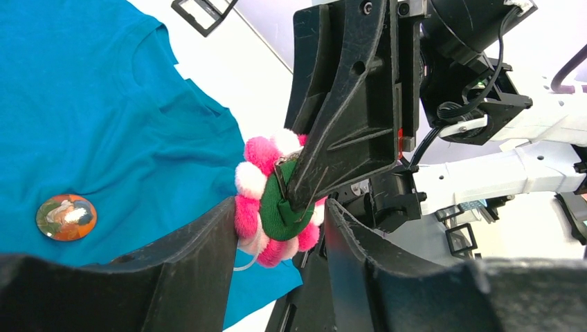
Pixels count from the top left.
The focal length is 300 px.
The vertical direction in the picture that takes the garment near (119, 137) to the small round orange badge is down.
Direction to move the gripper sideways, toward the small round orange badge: left.
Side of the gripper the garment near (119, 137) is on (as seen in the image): left
